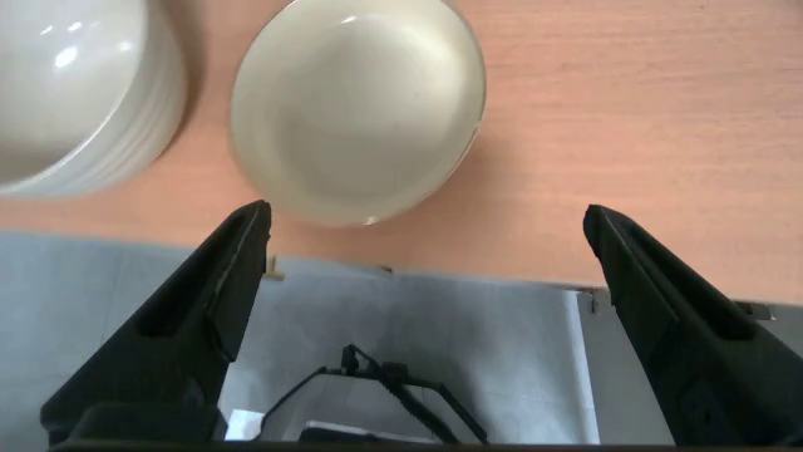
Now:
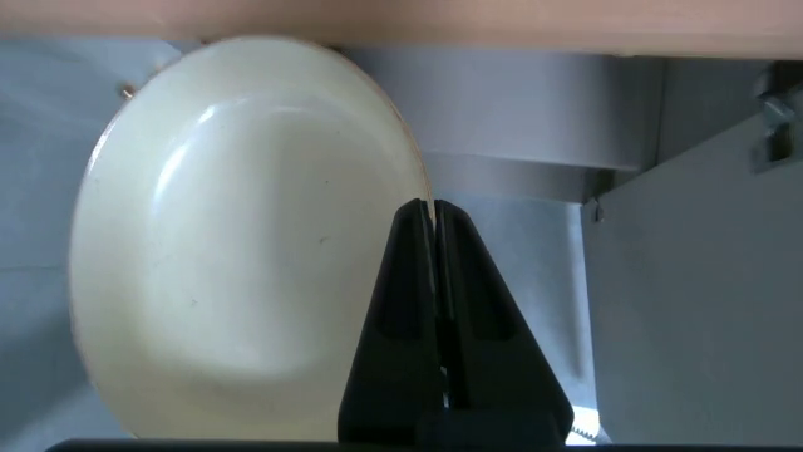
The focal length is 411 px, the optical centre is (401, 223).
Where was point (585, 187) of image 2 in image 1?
hidden
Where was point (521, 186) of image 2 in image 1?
hidden
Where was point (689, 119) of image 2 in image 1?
hidden
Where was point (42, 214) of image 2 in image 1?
[77, 326]
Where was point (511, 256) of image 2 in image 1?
[518, 338]
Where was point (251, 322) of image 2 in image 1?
out of view
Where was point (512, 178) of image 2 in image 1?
hidden
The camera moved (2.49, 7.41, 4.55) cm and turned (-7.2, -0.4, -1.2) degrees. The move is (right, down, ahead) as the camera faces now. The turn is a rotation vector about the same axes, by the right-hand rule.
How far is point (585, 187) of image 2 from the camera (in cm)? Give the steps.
Same point in image 1: hidden, so can't triangulate
Depth by eye ≈ 75.4 cm
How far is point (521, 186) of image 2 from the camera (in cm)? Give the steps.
Same point in image 1: hidden, so can't triangulate
Depth by eye ≈ 78.0 cm
